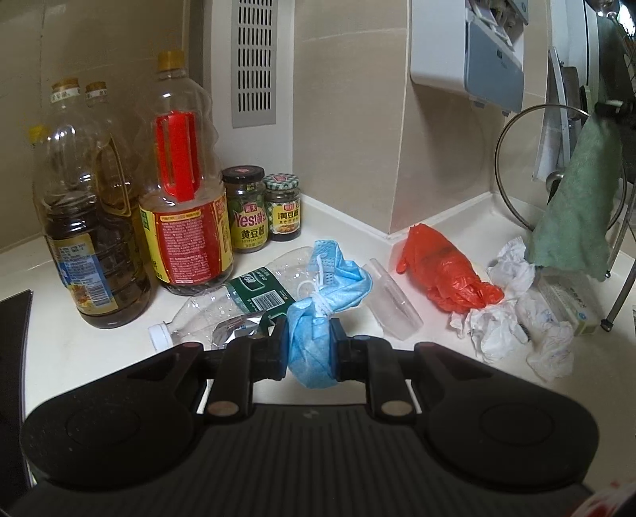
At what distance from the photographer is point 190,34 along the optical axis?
38.3cm

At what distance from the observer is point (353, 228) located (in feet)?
1.417

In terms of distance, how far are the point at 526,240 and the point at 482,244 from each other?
156 millimetres

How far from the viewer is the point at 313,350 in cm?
13.7

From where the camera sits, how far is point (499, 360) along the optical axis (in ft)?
0.888

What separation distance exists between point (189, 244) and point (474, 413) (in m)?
0.324

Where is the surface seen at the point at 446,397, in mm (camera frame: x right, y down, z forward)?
(33, 35, 61)

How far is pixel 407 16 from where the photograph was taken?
0.250 meters

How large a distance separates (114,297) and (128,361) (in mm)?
75

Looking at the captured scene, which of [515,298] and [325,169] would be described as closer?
[515,298]

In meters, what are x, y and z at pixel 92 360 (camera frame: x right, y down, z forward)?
(-0.244, 0.122, 0.249)

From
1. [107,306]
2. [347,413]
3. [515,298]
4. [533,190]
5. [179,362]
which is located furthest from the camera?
[533,190]

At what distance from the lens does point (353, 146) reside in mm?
395

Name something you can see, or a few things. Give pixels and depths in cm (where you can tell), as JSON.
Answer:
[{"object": "orange-red plastic bag", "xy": [445, 270], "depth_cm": 31.5}, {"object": "silver foil wrapper", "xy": [235, 330]}, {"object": "bunched blue face mask", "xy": [338, 278], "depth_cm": 16.9}, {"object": "white counter", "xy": [80, 342], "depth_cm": 26.8}, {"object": "crushed clear plastic bottle", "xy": [243, 298]}, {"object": "clear plastic lid", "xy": [392, 302]}]

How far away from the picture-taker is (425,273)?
344 millimetres

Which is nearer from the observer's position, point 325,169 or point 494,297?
point 494,297

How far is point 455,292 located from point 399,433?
0.289m

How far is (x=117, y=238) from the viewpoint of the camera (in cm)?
27.7
